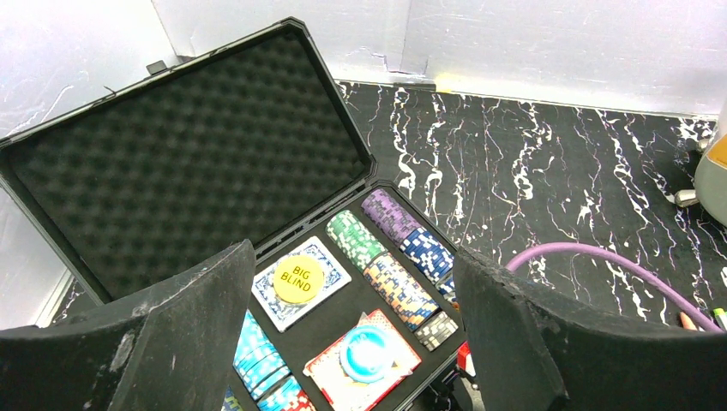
1. How far in the gripper's pointing direction does the blue-patterned deck at 331,267 lie beyond the fingertips?
12.5 cm
2. Determine if the end effector, advanced 1 cm along its pointing direction, would still be short of the red-backed deck at 326,370.
Yep
3. What's the along-axis gap between the gripper tips and the yellow BIG BLIND button at 298,279?
10.3 cm
4. What's the lateral misalignment of the red-backed deck at 326,370 relative to the jaws?
2.6 cm to the left
5. Along the approach direction, how far must the gripper still advance to reach the blue button at 369,355?
3.0 cm
